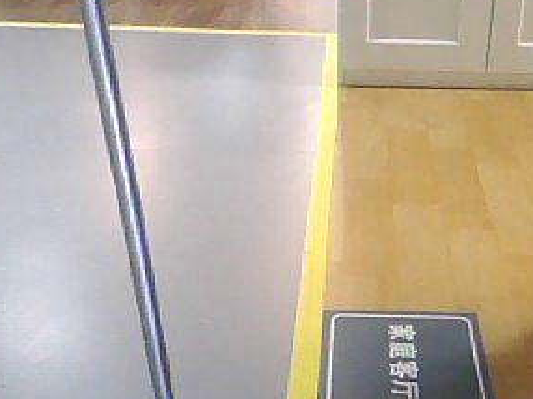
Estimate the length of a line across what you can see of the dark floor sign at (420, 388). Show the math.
True size ≈ 29.6 cm
Opposite edges: (321, 387), (490, 390)
Size in pixels = √((490 - 321)² + (390 - 387)²) = 169 px
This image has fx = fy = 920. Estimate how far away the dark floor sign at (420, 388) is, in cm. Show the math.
Distance from the camera = focal length × true size / size in pixels = 920 × 29.6 / 169 = 161.1 cm
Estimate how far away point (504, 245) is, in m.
2.052
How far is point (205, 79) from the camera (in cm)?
297.3
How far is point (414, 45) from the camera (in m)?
2.913
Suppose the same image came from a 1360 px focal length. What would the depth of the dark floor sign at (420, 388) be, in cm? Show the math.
Distance from the camera = focal length × true size / size in pixels = 1360 × 29.6 / 169 = 238.2 cm
